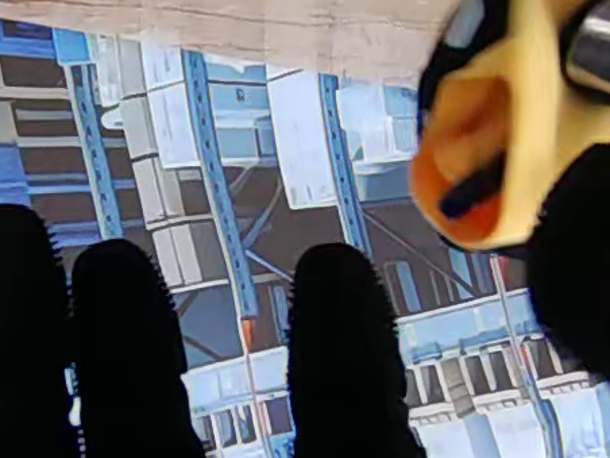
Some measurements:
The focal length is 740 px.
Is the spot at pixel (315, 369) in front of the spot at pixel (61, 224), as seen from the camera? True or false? True
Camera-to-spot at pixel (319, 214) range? 61.9 centimeters
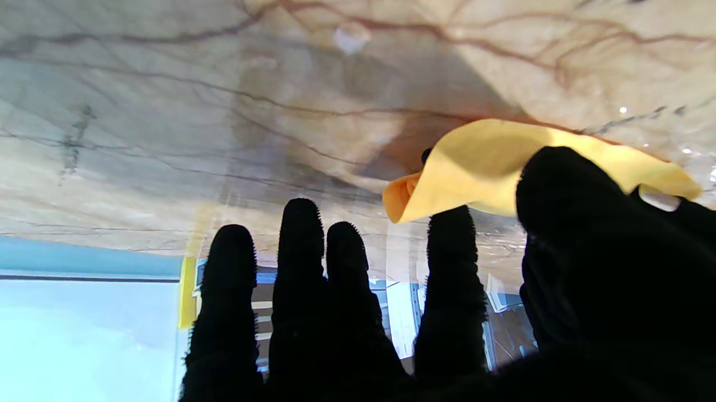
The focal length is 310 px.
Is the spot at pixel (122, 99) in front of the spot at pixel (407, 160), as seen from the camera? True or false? True
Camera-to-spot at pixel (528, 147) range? 9.7 centimeters
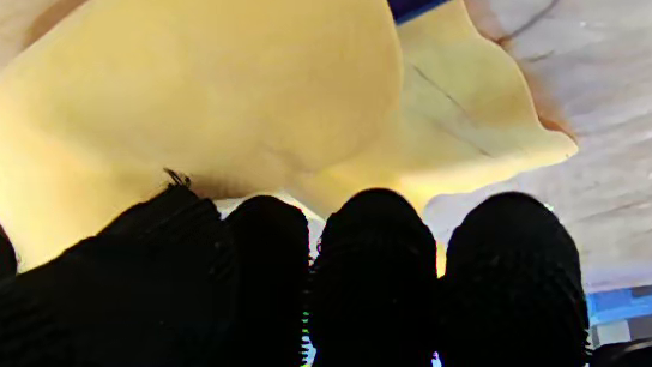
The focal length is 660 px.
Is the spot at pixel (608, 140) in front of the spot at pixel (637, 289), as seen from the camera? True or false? True
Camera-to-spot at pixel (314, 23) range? 10.3 centimeters
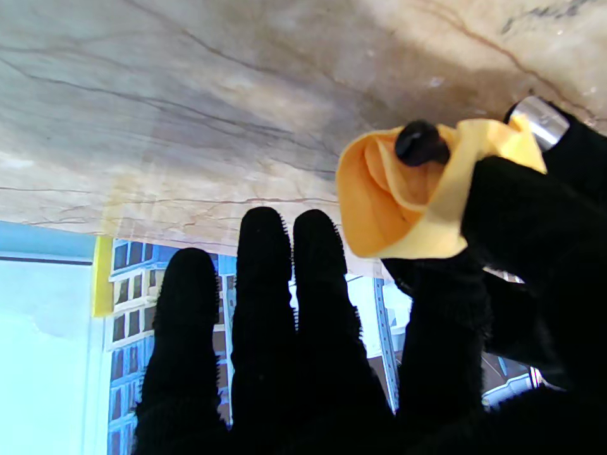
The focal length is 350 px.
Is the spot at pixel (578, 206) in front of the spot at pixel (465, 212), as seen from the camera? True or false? True
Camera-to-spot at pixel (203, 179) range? 18.6 centimeters
